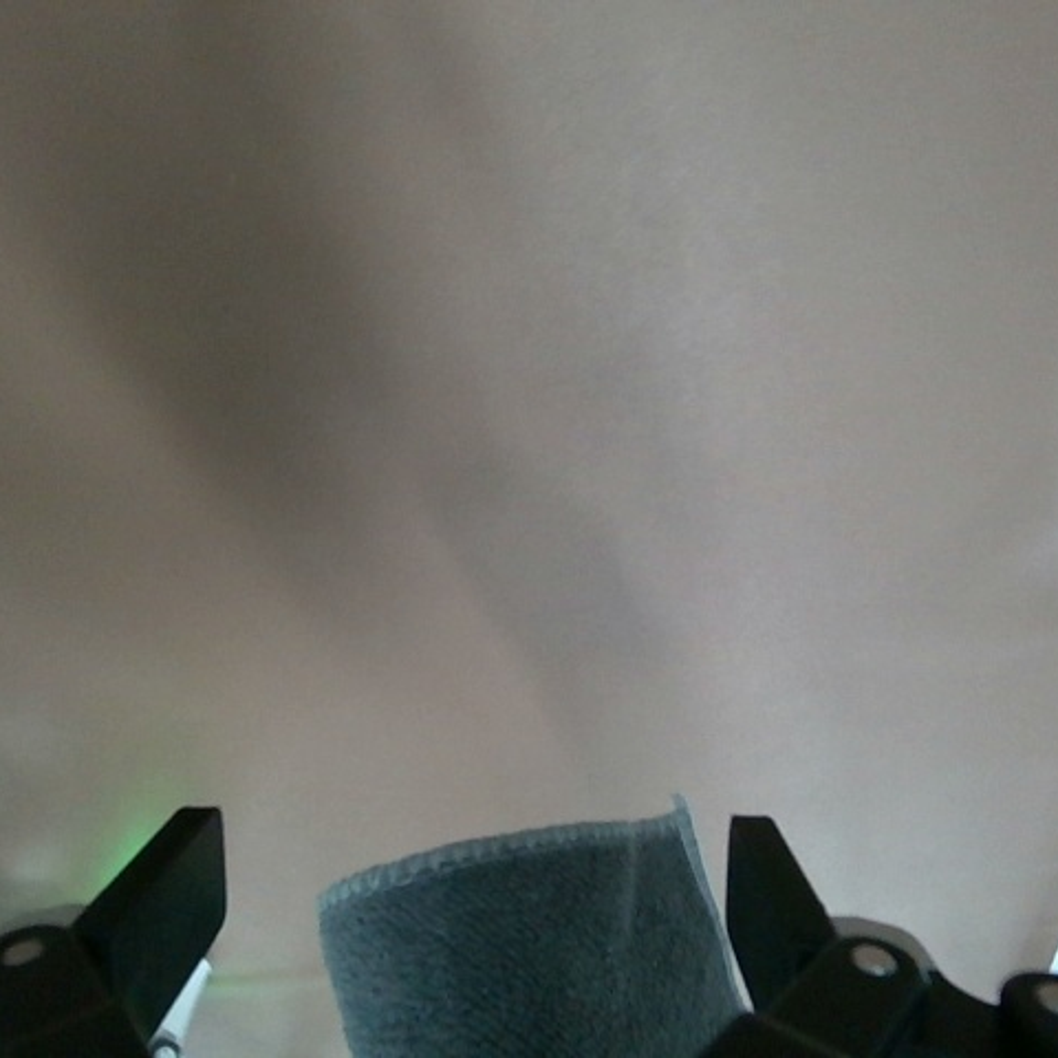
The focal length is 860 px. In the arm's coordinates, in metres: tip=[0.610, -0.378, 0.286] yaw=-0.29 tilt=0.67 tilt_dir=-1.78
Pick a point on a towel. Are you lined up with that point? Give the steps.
Towel: at (525, 937)
Spot straight below the gripper: (460, 234)
Gap right in the picture: about 0.008 m
Gap up in the picture: about -0.019 m
Picture right, in the arm's axes = (cos(yaw), sin(yaw)) = (cos(-0.29), sin(-0.29)) = (0.958, -0.286)
Picture up, in the arm's axes = (-sin(yaw), cos(yaw)) = (0.286, 0.958)
Move = gap right * picture right + gap up * picture up = 0.008 * (0.958, -0.286) + (-0.019) * (0.286, 0.958) = (0.002, -0.020) m
Target = tip + move = (0.610, -0.378) + (0.002, -0.020) = (0.612, -0.398) m
Length of the move = sqrt(0.002^2 + (-0.020)^2) = 0.02010 m
Lined up (within 0.02 m)? 0.02010 >= 0.02, so no
